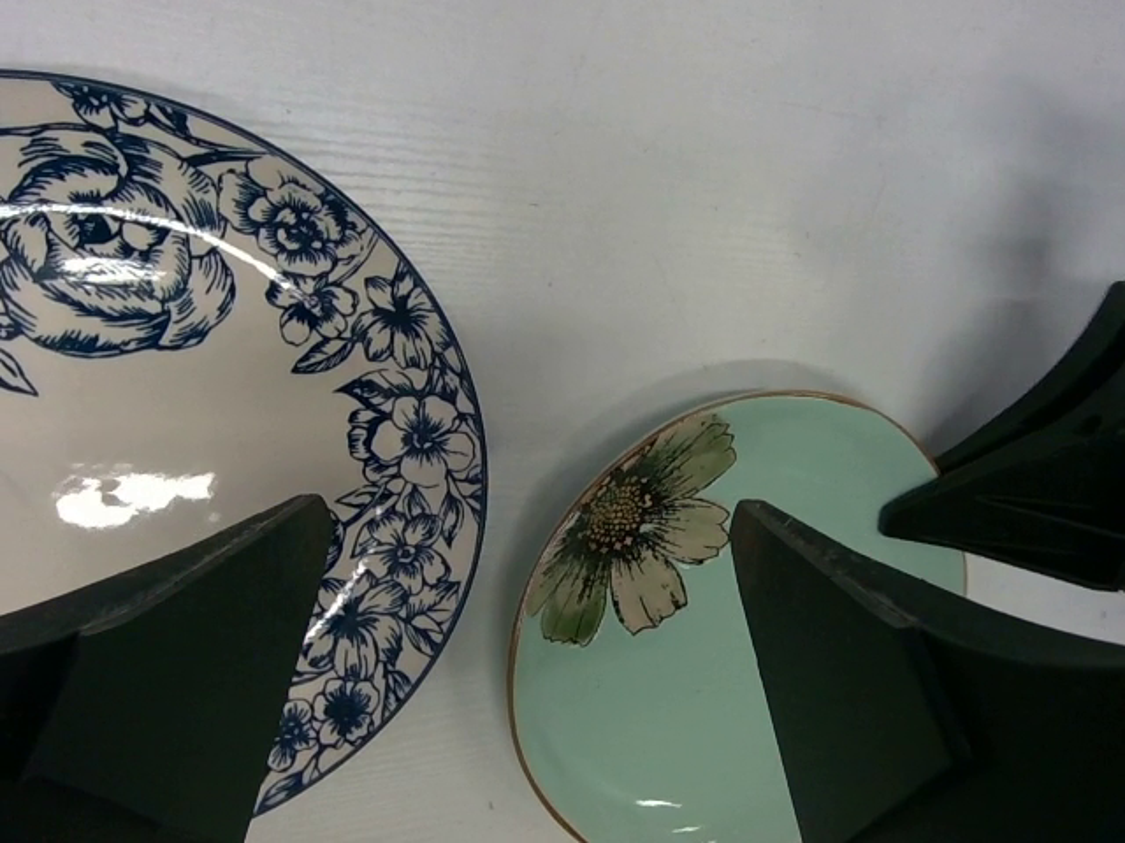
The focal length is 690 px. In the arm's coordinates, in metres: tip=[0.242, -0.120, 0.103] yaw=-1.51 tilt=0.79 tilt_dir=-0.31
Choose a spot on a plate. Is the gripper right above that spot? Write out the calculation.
Plate: at (224, 346)
Spot straight below the gripper: (462, 455)
Gap right in the picture ~ -0.066 m
Gap up in the picture ~ 0.033 m
Picture right, in the arm's axes = (cos(yaw), sin(yaw)) = (cos(-1.51), sin(-1.51)) = (0.061, -0.998)
Picture up, in the arm's axes = (-sin(yaw), cos(yaw)) = (0.998, 0.061)
Move = gap right * picture right + gap up * picture up = -0.066 * (0.061, -0.998) + 0.033 * (0.998, 0.061) = (0.029, 0.068) m
New position = tip + move = (0.242, -0.120) + (0.029, 0.068) = (0.271, -0.052) m
Length of the move = sqrt(0.029**2 + 0.068**2) = 0.074 m
Lined up (within 0.02 m)? 0.074 >= 0.02, so no
